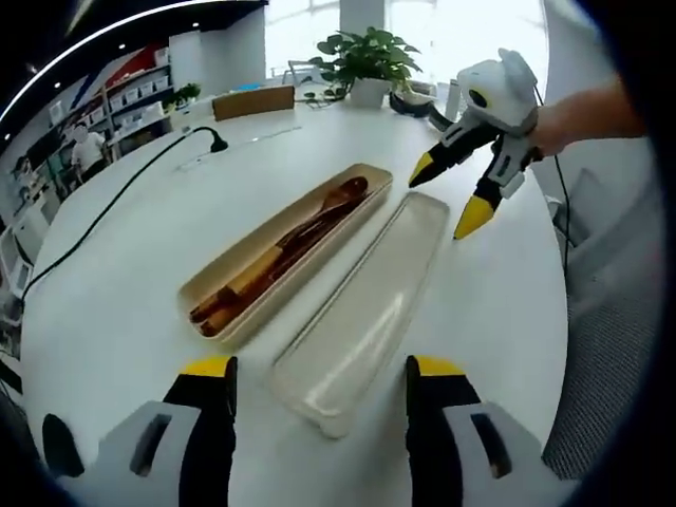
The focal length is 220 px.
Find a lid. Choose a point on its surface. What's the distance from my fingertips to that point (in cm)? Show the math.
Where the fingertips would meet: at (326, 342), depth ≈ 12.4 cm
Lid: at (364, 306), depth ≈ 14.6 cm
Forward = object depth - fingertip depth = 14.6 - 12.4 = 2.2 cm
Right of the fingertips ≈ 2.5 cm
Down from the fingertips ≈ -1.7 cm
Total distance = √(forward² + right² + down²) = √(2.2² + 2.5² + (-1.7)²) = 3.7 cm
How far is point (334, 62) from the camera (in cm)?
58.6
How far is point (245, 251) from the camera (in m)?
0.156
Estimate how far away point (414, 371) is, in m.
0.090
